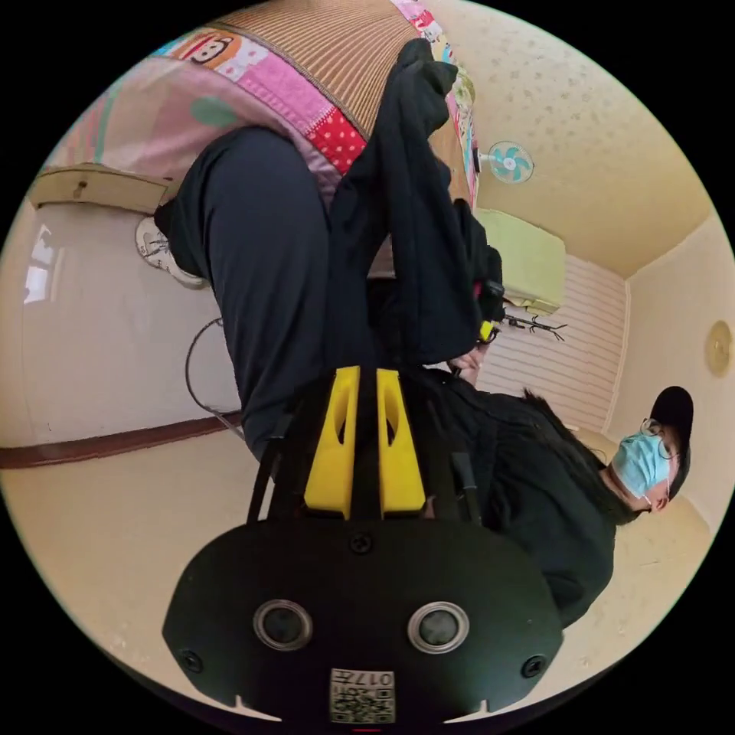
Q: How far is the spot at pixel column 556, row 406 from me, looking through this camera, in feet? Digits only.
A: 6.7
Q: From this vantage point, how far off is the spot at pixel column 550, row 350, in feet? Digits only.
A: 6.8
Q: What's nearer the camera in this picture, the spot at pixel column 509, row 376 or the spot at pixel column 471, row 248?
A: spot at pixel column 471, row 248
Q: How far does the camera sit from the spot at pixel column 543, row 288, in feet? Digits only.
A: 5.8
Q: Find the distance between the spot at pixel column 550, row 305 and the camera. (Unit: feet) Digits only.
A: 6.0
Q: please estimate depth for the spot at pixel column 545, row 364
(Unit: feet) Digits only.
A: 6.9
